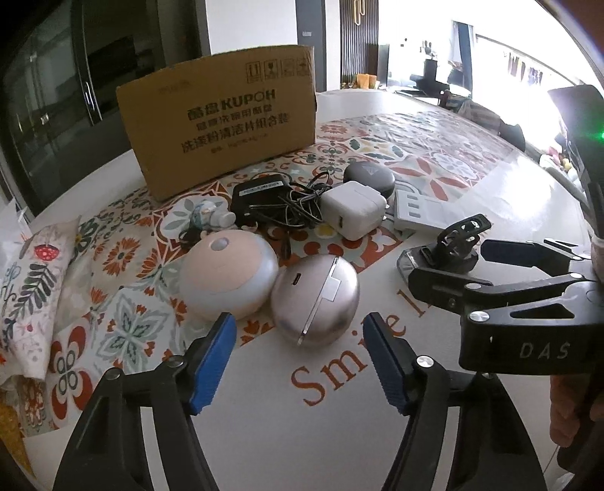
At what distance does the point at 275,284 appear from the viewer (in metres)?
0.143

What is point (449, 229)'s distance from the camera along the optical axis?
0.462 feet

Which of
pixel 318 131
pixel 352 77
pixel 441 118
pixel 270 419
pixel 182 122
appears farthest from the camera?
pixel 352 77

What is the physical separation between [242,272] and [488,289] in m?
0.130

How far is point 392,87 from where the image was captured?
257.2 centimetres

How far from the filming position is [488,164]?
314 mm

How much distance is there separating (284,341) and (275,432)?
2.28 inches

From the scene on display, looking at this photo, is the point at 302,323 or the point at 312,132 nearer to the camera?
the point at 302,323

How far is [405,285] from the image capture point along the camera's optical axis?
16.0 cm

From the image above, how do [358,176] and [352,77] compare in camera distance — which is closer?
[358,176]

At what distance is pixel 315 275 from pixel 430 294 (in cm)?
6.5

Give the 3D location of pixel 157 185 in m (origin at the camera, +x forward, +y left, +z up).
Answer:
(0.220, 0.162, 0.082)

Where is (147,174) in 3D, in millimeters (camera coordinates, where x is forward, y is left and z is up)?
(205, 167, 91)

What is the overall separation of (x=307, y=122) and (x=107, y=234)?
29.7 centimetres

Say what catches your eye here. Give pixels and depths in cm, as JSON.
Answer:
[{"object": "dark round case", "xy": [369, 178], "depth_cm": 20.7}, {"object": "white cube charger", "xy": [354, 213], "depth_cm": 17.0}, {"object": "black adapter", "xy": [261, 196], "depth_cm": 18.4}, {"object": "metallic rose-gold dome gadget", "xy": [314, 300], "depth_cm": 12.3}, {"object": "cardboard box", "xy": [219, 117], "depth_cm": 21.0}]

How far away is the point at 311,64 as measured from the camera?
212 mm

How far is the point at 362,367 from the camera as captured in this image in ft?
0.409

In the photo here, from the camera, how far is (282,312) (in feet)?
0.416
